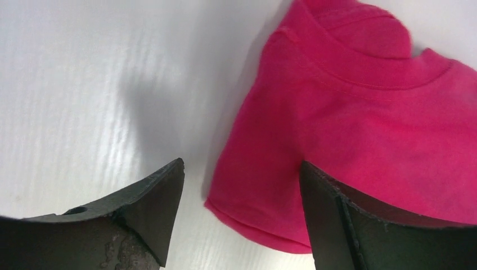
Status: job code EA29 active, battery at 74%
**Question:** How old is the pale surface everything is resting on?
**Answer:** Can't tell from the photo.

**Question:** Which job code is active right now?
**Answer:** The active job code is EA29.

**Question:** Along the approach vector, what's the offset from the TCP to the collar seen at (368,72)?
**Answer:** 1.6 in

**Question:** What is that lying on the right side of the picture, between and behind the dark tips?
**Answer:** It's a bright pinkish-red piece of fabric that looks like a small shirt.

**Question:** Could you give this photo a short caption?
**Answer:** A gripper's black fingers hover over a bright pinkish-red garment on a pale surface.

